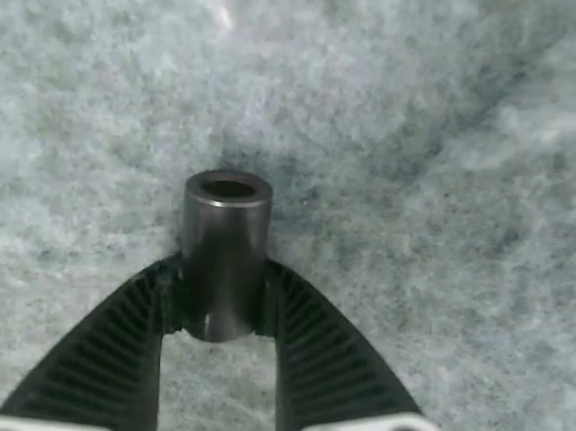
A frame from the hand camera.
(1) will need to grip the dark sleeve at pixel (228, 247), how wide is it
[centimetres]
Solution: 1.8
(2) How long is the dark sleeve at pixel (228, 247) in reality, in centimetres?
Solution: 3.9
(3) i need the depth for the dark sleeve at pixel (228, 247)
[centimetres]
Solution: 10.3
